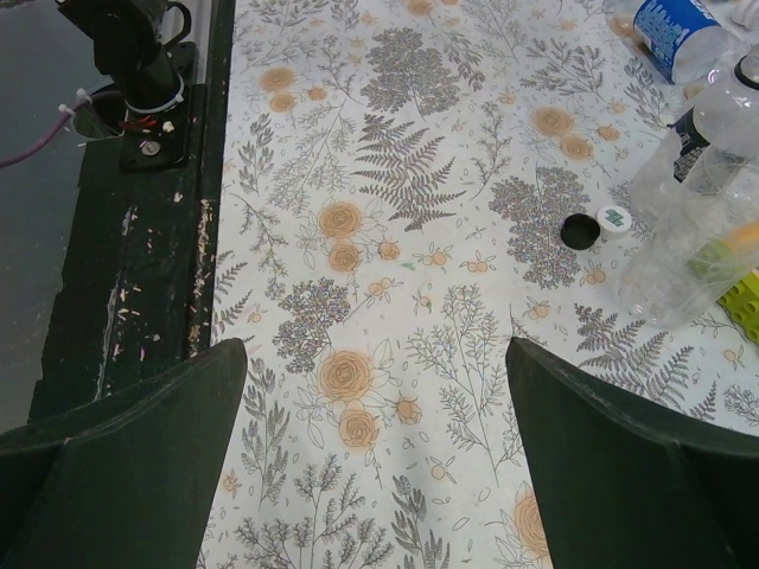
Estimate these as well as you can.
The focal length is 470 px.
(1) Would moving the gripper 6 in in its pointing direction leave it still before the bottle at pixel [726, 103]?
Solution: Yes.
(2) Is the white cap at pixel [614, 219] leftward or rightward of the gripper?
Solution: Right.
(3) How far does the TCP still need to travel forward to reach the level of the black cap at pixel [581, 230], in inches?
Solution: Approximately 8.4 in.
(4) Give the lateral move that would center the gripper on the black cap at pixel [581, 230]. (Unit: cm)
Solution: Right by 17.3 cm.
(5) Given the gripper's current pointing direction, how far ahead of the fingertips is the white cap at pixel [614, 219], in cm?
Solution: Approximately 21.8 cm.
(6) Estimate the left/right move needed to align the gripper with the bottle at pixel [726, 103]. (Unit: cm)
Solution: Right by 22.2 cm.
